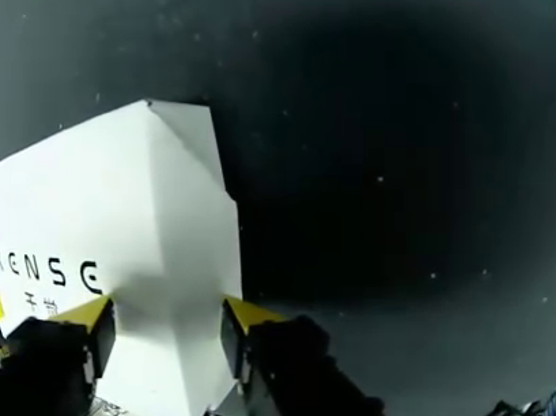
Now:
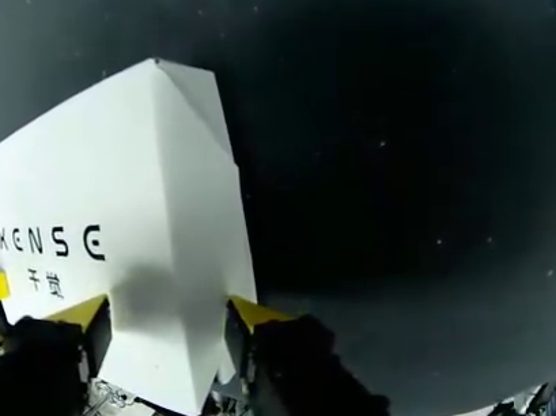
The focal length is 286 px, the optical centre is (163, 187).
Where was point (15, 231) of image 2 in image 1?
[11, 255]
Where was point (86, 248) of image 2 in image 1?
[83, 281]
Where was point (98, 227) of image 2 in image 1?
[94, 264]
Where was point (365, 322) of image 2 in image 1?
[357, 349]
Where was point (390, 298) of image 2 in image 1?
[383, 326]
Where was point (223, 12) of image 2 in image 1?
[221, 38]
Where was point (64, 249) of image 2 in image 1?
[61, 279]
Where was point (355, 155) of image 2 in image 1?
[352, 188]
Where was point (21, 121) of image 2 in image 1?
[16, 140]
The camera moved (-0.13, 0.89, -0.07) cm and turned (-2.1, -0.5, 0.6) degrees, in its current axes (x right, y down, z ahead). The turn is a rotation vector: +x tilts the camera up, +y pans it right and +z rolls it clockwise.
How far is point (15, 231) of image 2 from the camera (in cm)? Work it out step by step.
Same point in image 1: (11, 255)
Lens distortion: too large to triangulate
Depth by eye: about 16.1 cm
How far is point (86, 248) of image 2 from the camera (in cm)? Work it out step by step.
Same point in image 1: (83, 281)
Lens distortion: too large to triangulate
Depth by eye: about 12.0 cm
